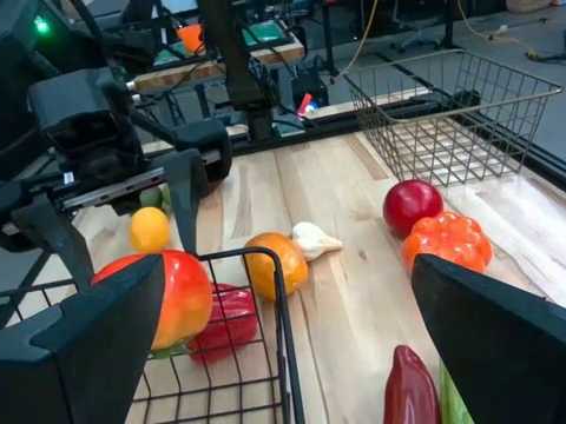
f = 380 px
**Is the point at x=519, y=179 nearer than 40 centimeters to the camera or not?**
No.

**I'm trying to figure out if the point at x=382, y=242 or the point at x=445, y=123 is closer to the camera. Which?**
The point at x=382, y=242.

**How far does the point at x=375, y=63 lie from the point of view of this shot in centimeters?**
~382.5 centimeters.

**If I'm looking through this camera, how far away is the point at x=59, y=396 in centimeters?**
~5.8 centimeters.

**Need depth of the point at x=334, y=64 from the camera. (Unit: centimeters)**
~375.6 centimeters.

